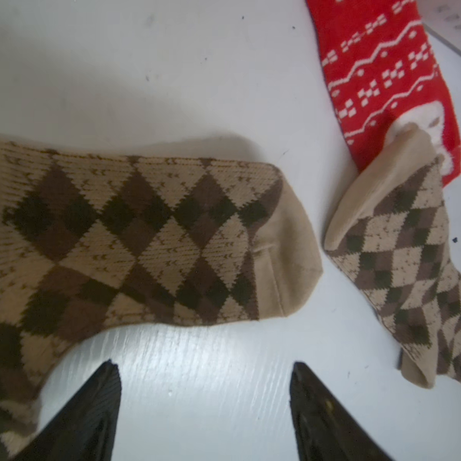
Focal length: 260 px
Q1. Picture a shutter sliding up over the image from the bottom. Which gets covered first: the red sock located at (386, 87) or the bent diamond sock located at (460, 338)?
A. the red sock
B. the bent diamond sock
A1. B.

Q2. If a divider were set up midway between the bent diamond sock located at (460, 338) and the red sock located at (386, 87), which compartment would the red sock located at (386, 87) end up in, from the camera's view: right or left?
A. left
B. right
A2. A.

Q3. With +z pointing forward from the camera, does the red sock located at (386, 87) have the lesser z coordinate compared with the bent diamond sock located at (460, 338)?
A. yes
B. no
A3. A.

Q4. Trimming one side off the image so that the bent diamond sock located at (460, 338) stays in, which side goes, the left or right?
A. right
B. left
A4. B.

